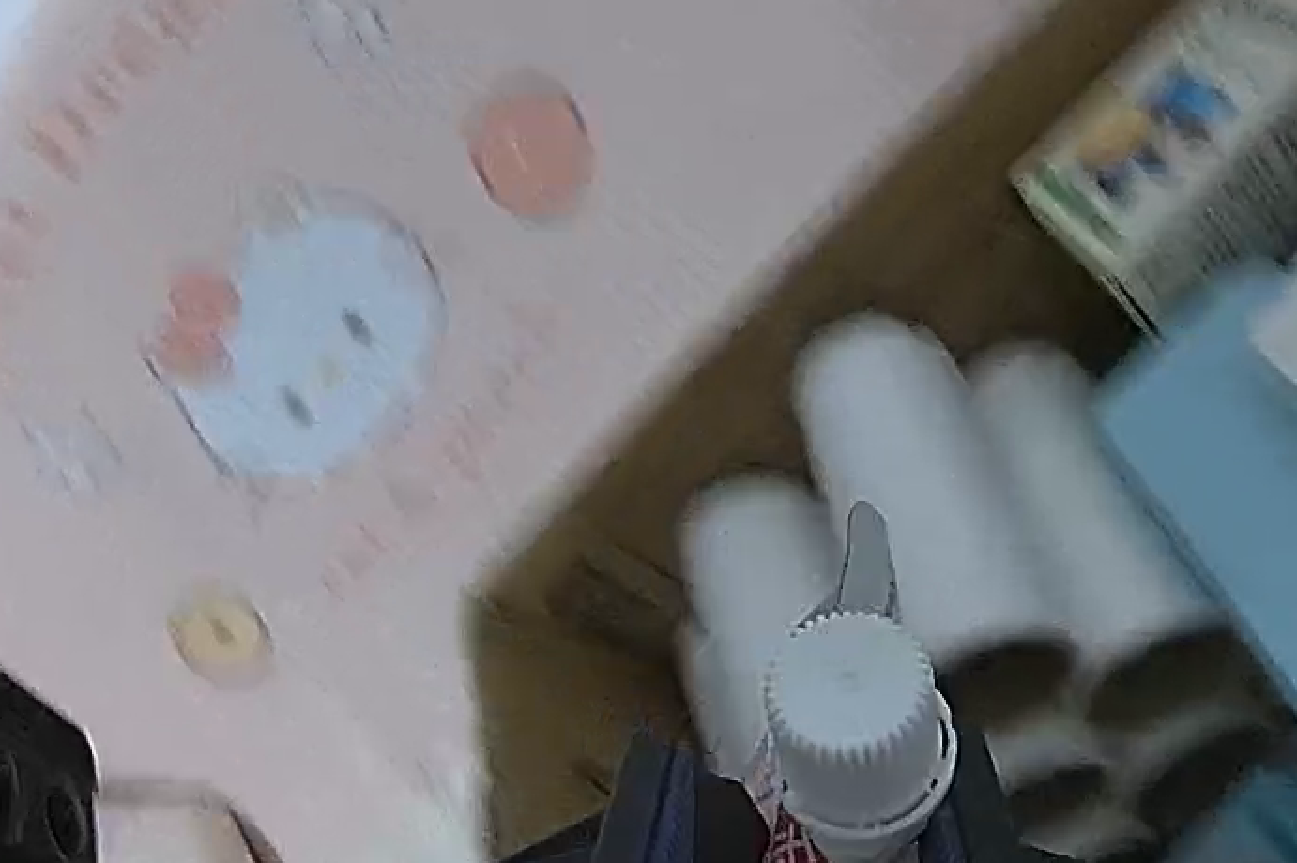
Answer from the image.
Measuring x from the photo's centre, increasing to the left, is the box at <1226, 128>'s horizontal error positive or negative?

negative

Suppose a fan blew on the box at <1226, 128> from the side that faces the centre of the picture. Which way would it get pushed, right or left?

right

